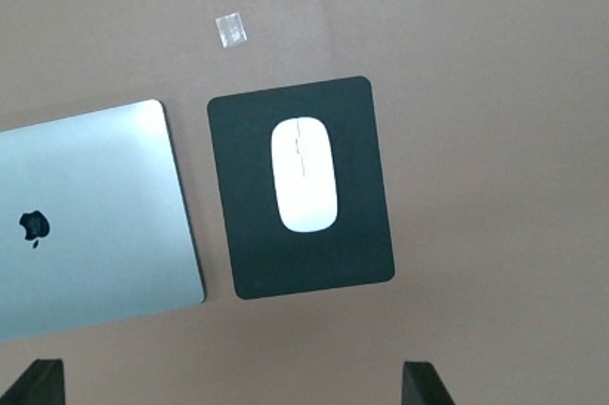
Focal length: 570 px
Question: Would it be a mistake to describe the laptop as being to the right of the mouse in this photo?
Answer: Yes

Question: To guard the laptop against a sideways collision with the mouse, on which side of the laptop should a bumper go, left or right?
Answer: Right

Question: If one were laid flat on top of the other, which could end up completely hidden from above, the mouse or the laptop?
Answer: The mouse

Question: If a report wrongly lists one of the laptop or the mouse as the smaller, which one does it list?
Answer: The laptop

